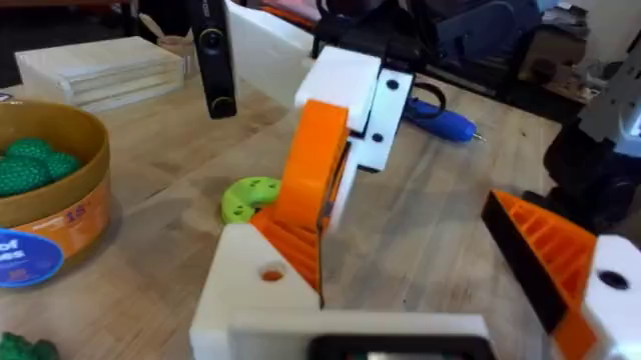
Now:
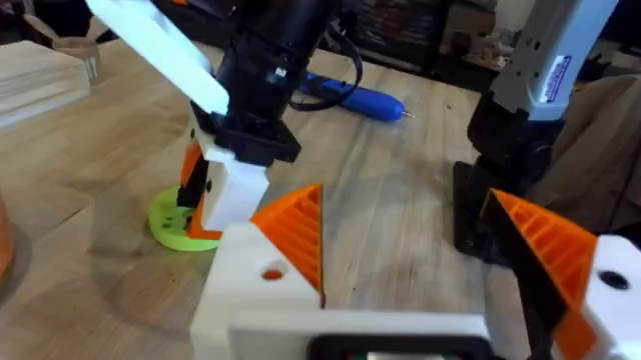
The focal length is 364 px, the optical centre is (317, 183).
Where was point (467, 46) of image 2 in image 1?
[549, 74]
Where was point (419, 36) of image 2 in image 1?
[498, 60]
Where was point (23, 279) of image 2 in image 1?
[113, 241]
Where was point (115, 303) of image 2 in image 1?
[185, 275]
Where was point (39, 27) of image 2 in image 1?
[151, 26]
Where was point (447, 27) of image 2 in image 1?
[530, 52]
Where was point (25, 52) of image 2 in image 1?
[135, 47]
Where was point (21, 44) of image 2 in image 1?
[131, 39]
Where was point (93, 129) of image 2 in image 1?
[181, 119]
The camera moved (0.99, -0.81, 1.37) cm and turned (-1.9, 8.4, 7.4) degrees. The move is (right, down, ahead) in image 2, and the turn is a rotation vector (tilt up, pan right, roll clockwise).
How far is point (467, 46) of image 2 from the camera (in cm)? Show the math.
Same point in image 1: (549, 74)
Lens distortion: small
Corrected for the turn = (549, 74) rotated by (1.9, -8.4, -7.4) degrees = (467, 45)
Shift in y = 45 - 46 = -1 px, too small to triangulate
Depth by eye ~ 183.8 cm
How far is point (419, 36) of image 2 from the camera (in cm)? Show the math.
Same point in image 1: (498, 60)
Lens distortion: small
Corrected for the turn = (498, 60) rotated by (1.9, -8.4, -7.4) degrees = (421, 36)
Shift in x = 421 - 419 = 2 px, too small to triangulate
Depth by eye ~ 184.1 cm
